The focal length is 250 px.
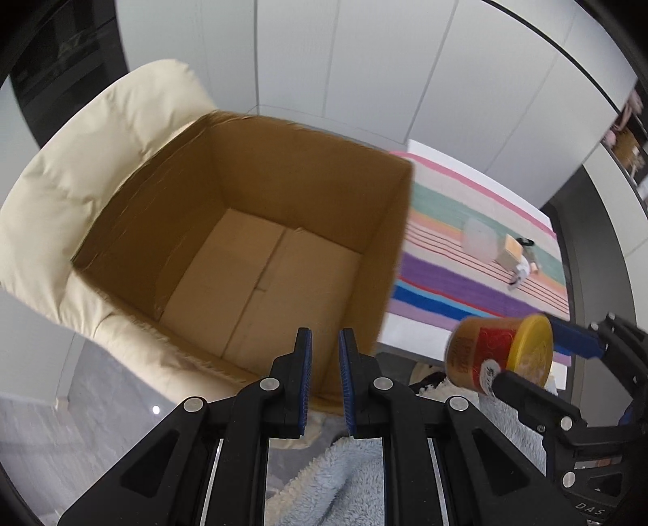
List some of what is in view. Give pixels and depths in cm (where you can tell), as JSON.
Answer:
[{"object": "can", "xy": [497, 357], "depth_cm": 10.6}, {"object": "open cardboard box", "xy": [259, 226], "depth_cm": 45.3}, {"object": "striped cloth", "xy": [466, 251], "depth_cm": 44.0}, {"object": "cream armchair", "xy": [65, 194]}, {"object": "small cardboard box", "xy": [510, 251], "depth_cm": 40.2}]

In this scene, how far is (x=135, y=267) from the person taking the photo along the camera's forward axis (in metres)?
0.27

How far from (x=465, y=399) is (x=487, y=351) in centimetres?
6.6

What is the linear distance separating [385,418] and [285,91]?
1.52m

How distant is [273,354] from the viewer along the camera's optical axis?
14.06 inches

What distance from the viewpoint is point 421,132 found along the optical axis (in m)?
1.06

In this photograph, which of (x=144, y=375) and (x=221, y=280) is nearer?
(x=144, y=375)

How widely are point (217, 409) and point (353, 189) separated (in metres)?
0.32

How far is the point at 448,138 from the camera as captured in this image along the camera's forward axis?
40.01 inches

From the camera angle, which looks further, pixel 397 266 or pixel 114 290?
pixel 114 290

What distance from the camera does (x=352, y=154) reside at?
0.28 metres

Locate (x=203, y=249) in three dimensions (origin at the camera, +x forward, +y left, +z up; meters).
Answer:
(0.420, 0.219, 0.044)

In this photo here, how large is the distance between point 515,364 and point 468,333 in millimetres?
44

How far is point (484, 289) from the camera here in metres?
0.41

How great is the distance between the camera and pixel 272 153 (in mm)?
320

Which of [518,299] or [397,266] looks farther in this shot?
[518,299]

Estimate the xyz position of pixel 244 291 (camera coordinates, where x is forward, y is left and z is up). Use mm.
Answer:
(396, 129, -29)

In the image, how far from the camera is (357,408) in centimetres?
7.3
